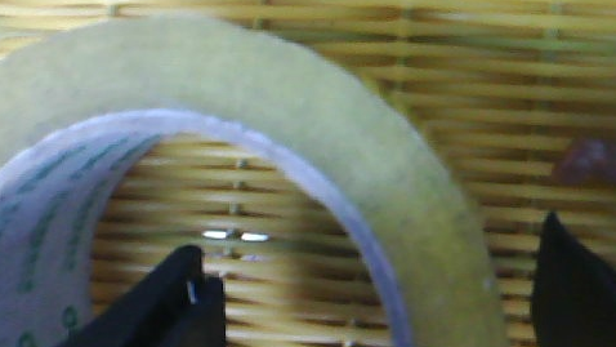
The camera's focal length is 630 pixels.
how should u move the fingers to reach the tape (side, height, depth)

5 cm to the left, 3 cm up, 0 cm back

